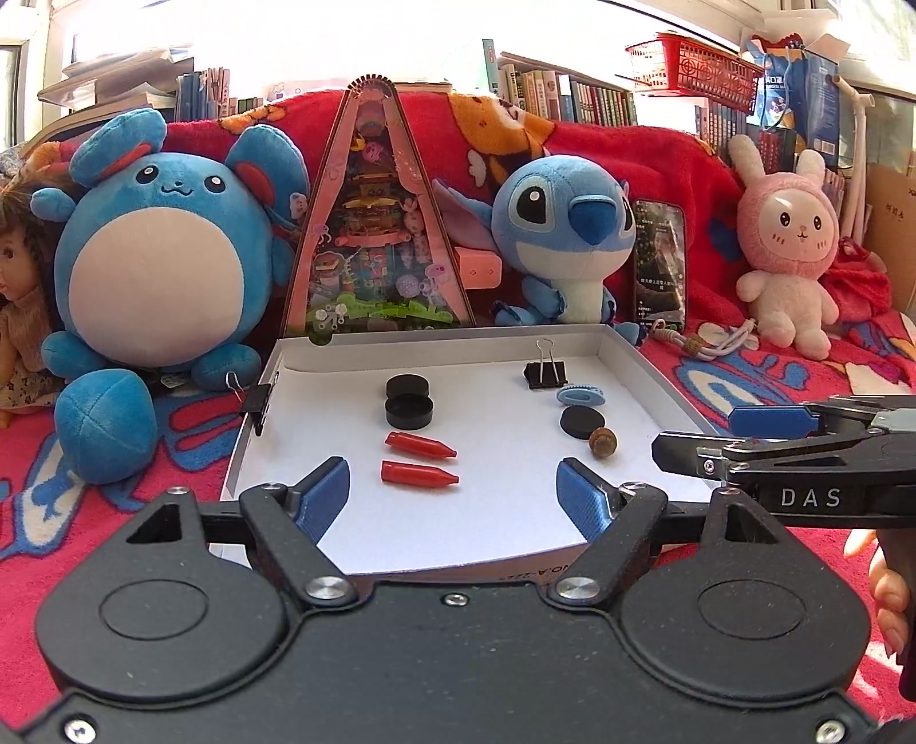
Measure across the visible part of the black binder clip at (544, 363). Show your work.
Real size: about 3.3 cm
Opposite edges: (525, 367), (562, 361)
Size in the image = sqrt((562 - 525)^2 + (367 - 361)^2) = 37 px
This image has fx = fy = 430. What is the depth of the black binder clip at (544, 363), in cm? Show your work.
Depth = focal length * real size / size in the image = 430 * 3.3 / 37 = 38.4 cm
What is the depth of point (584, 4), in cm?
49.8
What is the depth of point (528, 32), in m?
0.515
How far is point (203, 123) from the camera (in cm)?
29.0
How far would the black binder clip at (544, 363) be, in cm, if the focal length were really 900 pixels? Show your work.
Depth = focal length * real size / size in the image = 900 * 3.3 / 37 = 80.3 cm
